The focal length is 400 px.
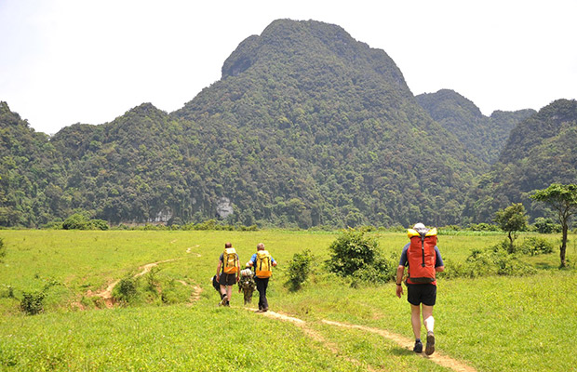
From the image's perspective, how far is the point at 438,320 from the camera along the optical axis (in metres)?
12.1

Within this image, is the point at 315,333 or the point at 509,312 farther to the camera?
the point at 509,312

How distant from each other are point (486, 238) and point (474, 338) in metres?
40.8

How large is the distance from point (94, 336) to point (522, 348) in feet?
30.9

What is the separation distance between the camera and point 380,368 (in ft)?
24.6

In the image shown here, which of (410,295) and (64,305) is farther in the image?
(64,305)

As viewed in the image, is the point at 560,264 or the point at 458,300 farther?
the point at 560,264

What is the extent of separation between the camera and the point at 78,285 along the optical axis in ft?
68.1

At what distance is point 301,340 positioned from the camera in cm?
880

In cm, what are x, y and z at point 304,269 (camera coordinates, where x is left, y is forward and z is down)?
(-91, 2269, 468)

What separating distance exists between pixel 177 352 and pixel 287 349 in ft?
6.97

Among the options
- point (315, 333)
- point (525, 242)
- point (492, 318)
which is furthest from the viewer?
point (525, 242)

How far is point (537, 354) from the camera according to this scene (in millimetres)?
8406

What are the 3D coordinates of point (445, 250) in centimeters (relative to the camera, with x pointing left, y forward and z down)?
(-1363, 3512, 562)

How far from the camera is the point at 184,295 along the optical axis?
68.9 ft

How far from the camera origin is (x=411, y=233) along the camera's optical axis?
26.6 ft

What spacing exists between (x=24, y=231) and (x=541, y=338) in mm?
59503

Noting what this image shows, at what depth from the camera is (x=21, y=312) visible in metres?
16.6

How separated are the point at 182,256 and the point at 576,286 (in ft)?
85.3

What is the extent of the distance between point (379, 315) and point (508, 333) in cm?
456

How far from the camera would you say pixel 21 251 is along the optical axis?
2773 centimetres

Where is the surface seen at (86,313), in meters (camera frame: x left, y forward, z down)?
(6.42, 12.81, 4.06)

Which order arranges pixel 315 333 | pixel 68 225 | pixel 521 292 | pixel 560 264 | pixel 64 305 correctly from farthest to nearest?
pixel 68 225 → pixel 560 264 → pixel 64 305 → pixel 521 292 → pixel 315 333
